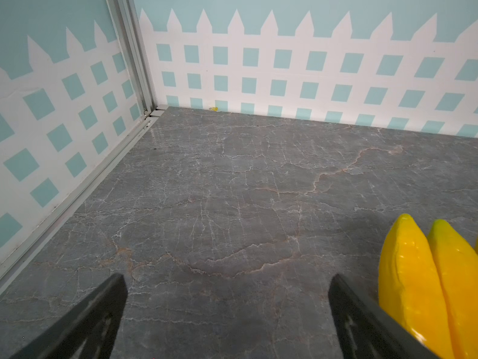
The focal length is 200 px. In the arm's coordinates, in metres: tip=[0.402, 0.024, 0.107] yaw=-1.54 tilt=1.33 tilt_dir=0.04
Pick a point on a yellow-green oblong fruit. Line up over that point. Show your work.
Yellow-green oblong fruit: pixel (411, 297)
Spot straight below the gripper: (224, 344)
Error right in the picture ≈ 0.128 m
Error up in the picture ≈ 0.014 m
Picture right, in the arm's axes = (cos(yaw), sin(yaw)) = (cos(-1.54), sin(-1.54)) = (0.031, -1.000)
Picture up, in the arm's axes = (-sin(yaw), cos(yaw)) = (1.000, 0.031)
Move = error right * picture right + error up * picture up = 0.128 * (0.031, -1.000) + 0.014 * (1.000, 0.031) = (0.018, -0.128) m
Goal = tip + move = (0.402, 0.024) + (0.018, -0.128) = (0.420, -0.104) m
Distance to move = sqrt(0.018^2 + (-0.128)^2) = 0.129 m
Lined up to begin with (within 0.02 m)? 0.129 >= 0.02, so no
